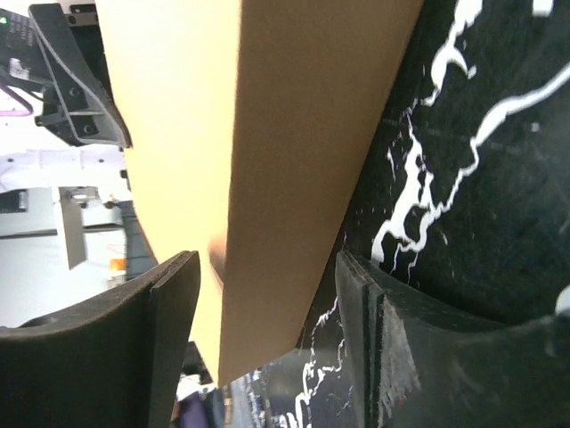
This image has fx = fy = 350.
Input: Depth comparison between pixel 23,77 and pixel 322,186: which is farther?
Output: pixel 23,77
Input: Which is at a greater distance from the camera, pixel 52,97 or pixel 245,23?
Output: pixel 52,97
Input: For the log: distance between pixel 43,159 and pixel 52,97? (in m) Just the number.
Output: 0.201
